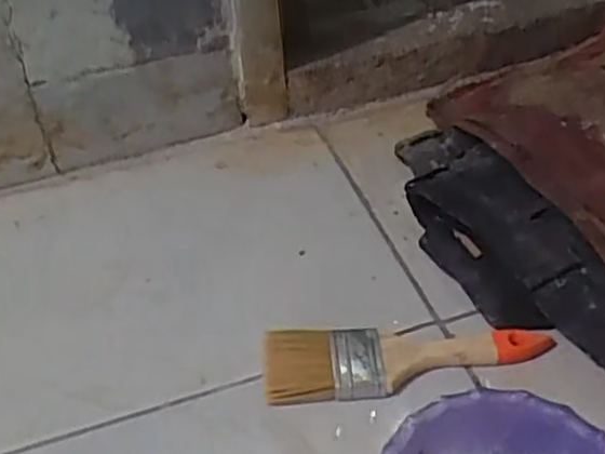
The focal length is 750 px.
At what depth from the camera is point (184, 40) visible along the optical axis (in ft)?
2.044

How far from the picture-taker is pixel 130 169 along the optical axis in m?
0.663

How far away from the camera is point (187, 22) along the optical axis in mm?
612

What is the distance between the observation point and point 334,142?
699mm

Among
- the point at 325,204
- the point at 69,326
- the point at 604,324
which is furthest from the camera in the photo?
the point at 325,204

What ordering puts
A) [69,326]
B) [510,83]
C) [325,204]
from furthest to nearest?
[510,83], [325,204], [69,326]

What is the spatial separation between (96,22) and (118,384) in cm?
27.9

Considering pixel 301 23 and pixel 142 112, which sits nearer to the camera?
pixel 142 112

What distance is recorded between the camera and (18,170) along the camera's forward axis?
645mm

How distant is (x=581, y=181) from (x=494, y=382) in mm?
177

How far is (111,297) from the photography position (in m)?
0.552

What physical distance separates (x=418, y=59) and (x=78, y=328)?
39.2cm

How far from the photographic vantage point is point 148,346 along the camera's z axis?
0.519 meters

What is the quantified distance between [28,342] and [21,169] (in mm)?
179

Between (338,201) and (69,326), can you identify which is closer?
(69,326)

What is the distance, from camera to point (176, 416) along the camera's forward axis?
18.68 inches

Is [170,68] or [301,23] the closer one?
[170,68]

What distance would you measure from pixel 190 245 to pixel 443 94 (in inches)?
11.49

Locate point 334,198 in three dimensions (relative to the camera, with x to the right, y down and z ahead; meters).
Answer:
(0.026, -0.024, 0.617)

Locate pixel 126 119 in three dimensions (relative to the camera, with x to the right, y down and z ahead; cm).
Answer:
(-14.9, -9.1, 64.1)

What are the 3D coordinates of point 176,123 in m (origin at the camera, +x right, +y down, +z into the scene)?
(-0.111, -0.091, 0.663)

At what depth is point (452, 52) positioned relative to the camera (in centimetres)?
71.5

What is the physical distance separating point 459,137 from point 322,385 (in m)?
0.267
